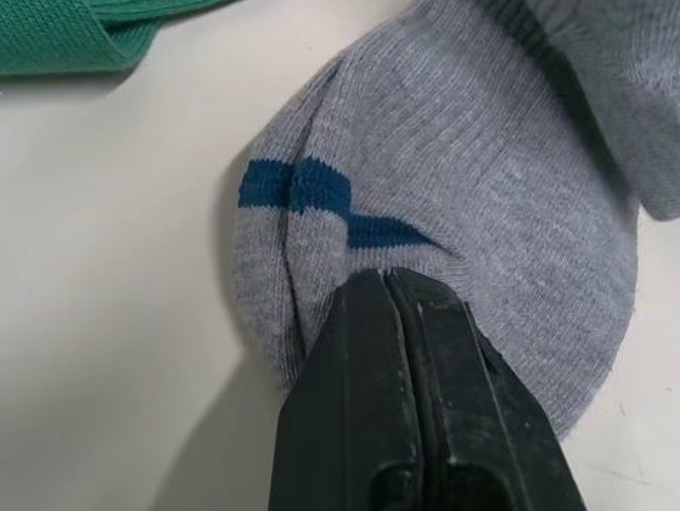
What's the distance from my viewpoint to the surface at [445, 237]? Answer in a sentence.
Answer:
The z-distance from the camera to the surface at [445, 237] is 110 mm.
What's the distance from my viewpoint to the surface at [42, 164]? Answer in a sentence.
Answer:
The z-distance from the camera to the surface at [42, 164] is 110 mm.
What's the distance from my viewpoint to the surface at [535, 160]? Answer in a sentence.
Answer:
The z-distance from the camera to the surface at [535, 160] is 125 mm.
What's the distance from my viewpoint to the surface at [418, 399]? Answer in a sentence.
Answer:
The z-distance from the camera to the surface at [418, 399] is 64 mm.
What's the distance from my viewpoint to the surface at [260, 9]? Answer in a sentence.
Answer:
The z-distance from the camera to the surface at [260, 9] is 137 mm.
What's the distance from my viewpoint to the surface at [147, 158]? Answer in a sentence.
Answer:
The z-distance from the camera to the surface at [147, 158] is 115 mm.
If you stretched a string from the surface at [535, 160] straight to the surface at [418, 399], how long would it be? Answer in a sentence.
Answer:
The segment joining the surface at [535, 160] and the surface at [418, 399] has a length of 80 mm.
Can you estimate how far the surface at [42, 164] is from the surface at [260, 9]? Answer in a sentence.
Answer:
The distance separating the surface at [260, 9] and the surface at [42, 164] is roughly 64 mm.
